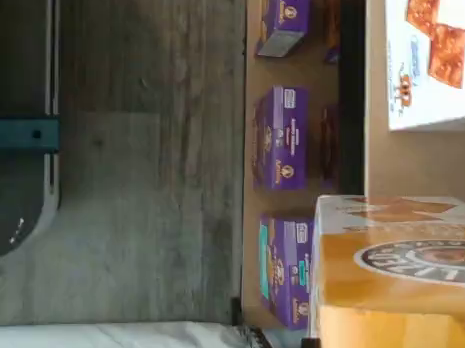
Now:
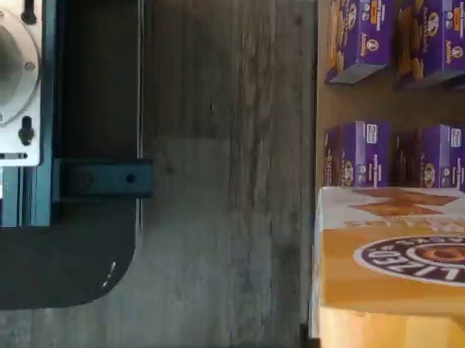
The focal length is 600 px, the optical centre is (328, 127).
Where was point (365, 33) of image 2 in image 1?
[283, 0]
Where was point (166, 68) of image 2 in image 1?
[95, 42]
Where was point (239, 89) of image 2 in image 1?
[170, 64]
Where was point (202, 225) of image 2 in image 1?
[131, 199]
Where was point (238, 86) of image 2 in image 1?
[169, 61]
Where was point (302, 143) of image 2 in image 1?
[234, 118]
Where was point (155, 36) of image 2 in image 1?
[84, 10]
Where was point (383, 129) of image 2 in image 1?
[302, 95]
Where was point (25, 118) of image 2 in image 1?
out of view
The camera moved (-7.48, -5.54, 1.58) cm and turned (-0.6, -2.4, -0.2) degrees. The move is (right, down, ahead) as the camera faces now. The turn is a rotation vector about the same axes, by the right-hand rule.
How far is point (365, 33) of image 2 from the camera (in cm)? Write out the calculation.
Match in image 1: (283, 0)
Lens distortion: small
Corrected for the turn = (283, 0) rotated by (0.6, 2.4, 0.2) degrees = (309, -6)
Parallax in x = 309 - 365 = -56 px
Pixels from centre = 309 - 328 = -19 px
Depth = (focal length × move right - pixels from centre × move ahead) / parallax = (600 × (-7.48) - (-19) × 1.58) / (-56) = (-4488 - (-30.02)) / (-56) = -4457.98 / (-56) = 79.6 cm
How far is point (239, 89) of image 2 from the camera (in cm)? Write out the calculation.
Match in image 1: (170, 64)
Lens distortion: small
Corrected for the turn = (170, 64) rotated by (0.6, 2.4, 0.2) degrees = (197, 58)
Parallax in x = 197 - 239 = -42 px
Pixels from centre = 197 - 328 = -131 px
Depth = (focal length × move right - pixels from centre × move ahead) / parallax = (600 × (-7.48) - (-131) × 1.58) / (-42) = (-4488 - (-206.98)) / (-42) = -4281.02 / (-42) = 101.9 cm
